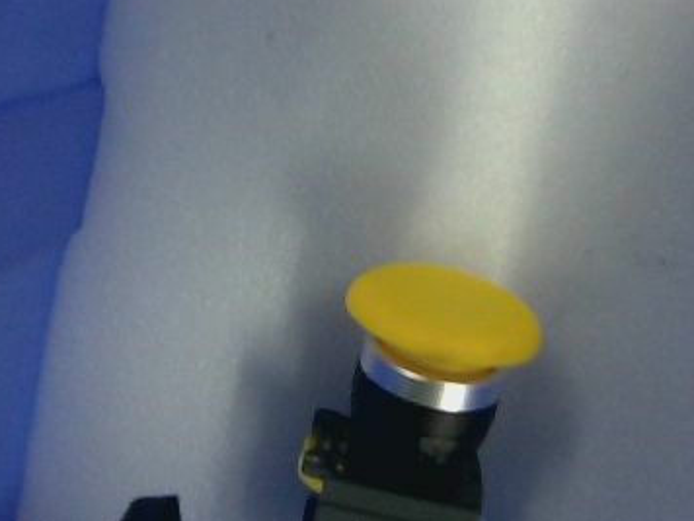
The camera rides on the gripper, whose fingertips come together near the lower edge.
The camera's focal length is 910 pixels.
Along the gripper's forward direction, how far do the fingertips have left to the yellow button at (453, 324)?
3.0 centimeters or so.

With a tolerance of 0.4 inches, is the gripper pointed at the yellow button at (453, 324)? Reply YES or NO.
NO.

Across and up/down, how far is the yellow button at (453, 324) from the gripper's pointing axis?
The gripper should go 0.2 centimeters right and 2.6 centimeters up.

